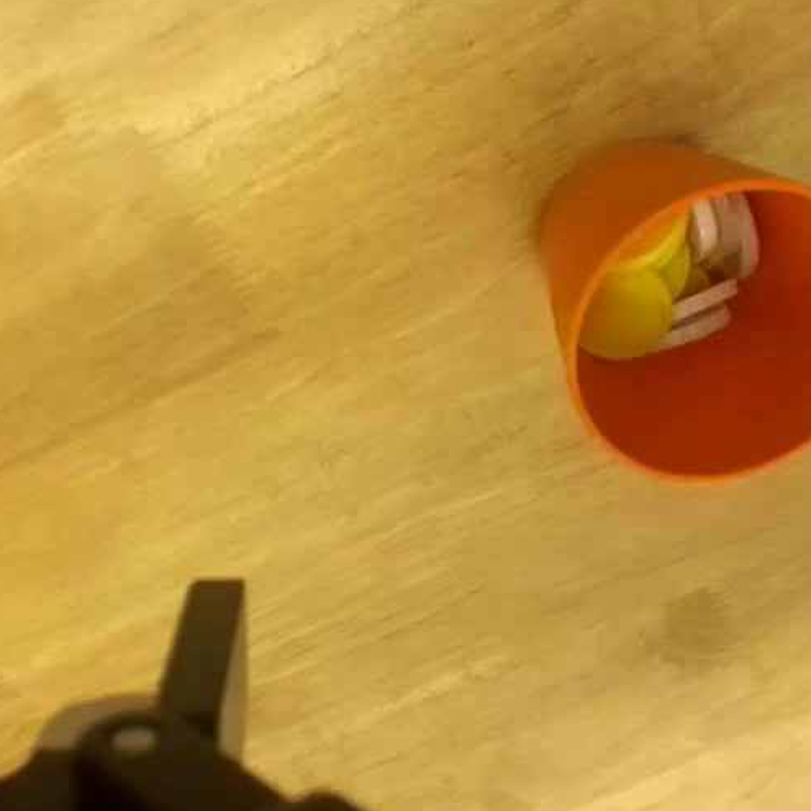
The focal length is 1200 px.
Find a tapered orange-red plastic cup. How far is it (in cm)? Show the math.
Pixel: (713, 407)
Endpoints: (648, 470), (749, 167)
Apparent size = sqrt((749 - 648)^2 + (470 - 167)^2) = 319 px
Physical size ≈ 7.8 cm
Depth = focal length * physical size / apparent size = 1200 * 7.8 / 319 = 29.3 cm
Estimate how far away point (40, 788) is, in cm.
11.6
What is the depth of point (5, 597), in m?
0.411
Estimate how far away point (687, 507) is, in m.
0.409
